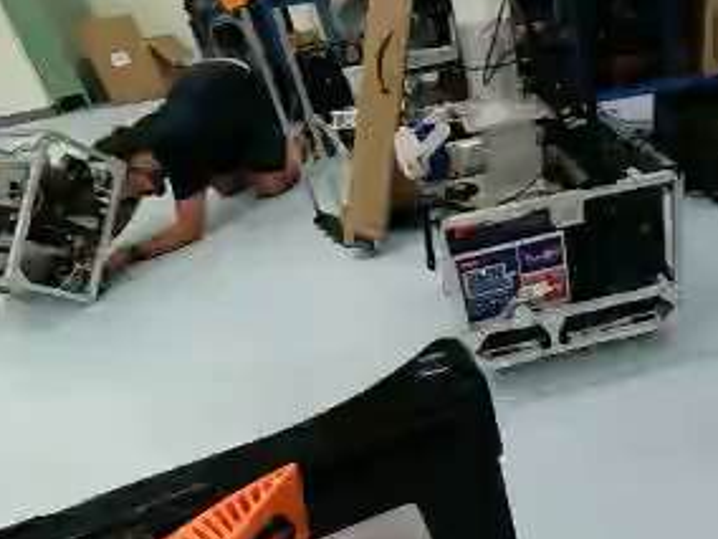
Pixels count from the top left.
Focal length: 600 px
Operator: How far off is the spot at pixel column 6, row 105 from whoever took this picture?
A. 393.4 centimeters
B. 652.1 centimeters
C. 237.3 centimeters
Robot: B
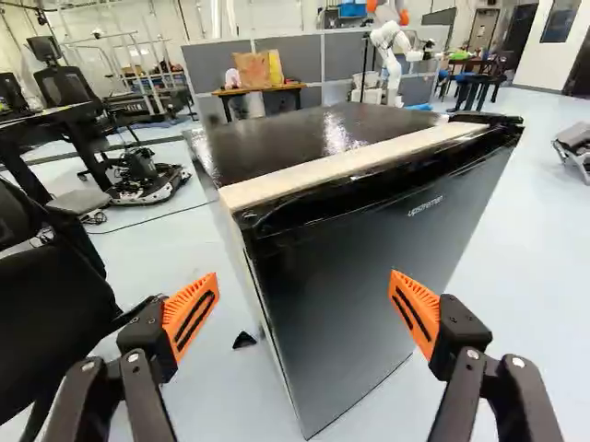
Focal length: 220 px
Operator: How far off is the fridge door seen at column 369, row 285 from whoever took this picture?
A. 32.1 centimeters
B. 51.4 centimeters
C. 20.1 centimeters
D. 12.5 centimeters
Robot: A
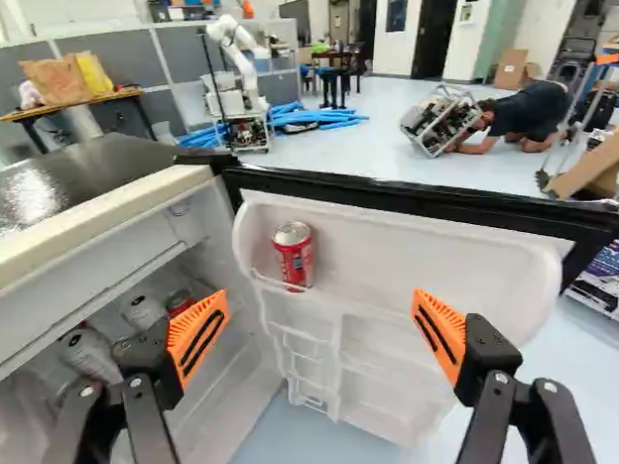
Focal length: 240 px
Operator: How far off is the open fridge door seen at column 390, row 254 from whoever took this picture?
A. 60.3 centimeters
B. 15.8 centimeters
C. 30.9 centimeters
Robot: C
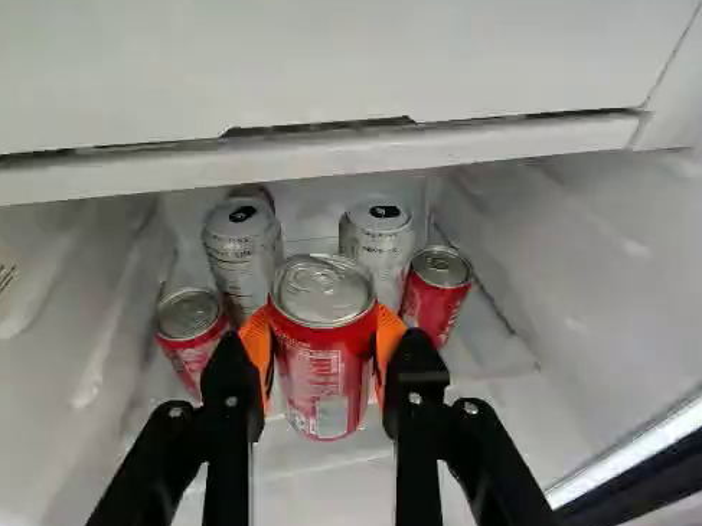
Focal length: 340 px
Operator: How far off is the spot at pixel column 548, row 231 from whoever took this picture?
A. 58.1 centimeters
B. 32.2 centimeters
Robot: B
